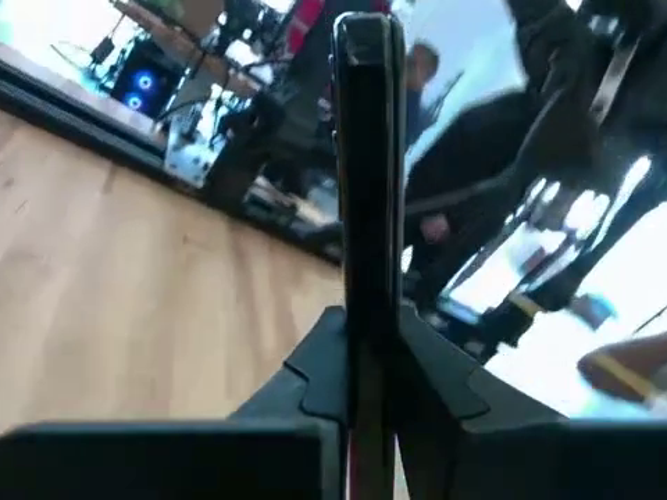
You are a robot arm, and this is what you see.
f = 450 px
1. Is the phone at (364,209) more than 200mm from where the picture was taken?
No.
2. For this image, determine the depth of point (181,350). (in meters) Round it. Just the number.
0.35
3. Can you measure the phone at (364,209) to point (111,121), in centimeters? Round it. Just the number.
56
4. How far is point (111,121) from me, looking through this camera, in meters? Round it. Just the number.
0.54
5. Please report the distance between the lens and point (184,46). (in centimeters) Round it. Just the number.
200
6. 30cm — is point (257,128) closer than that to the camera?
No.
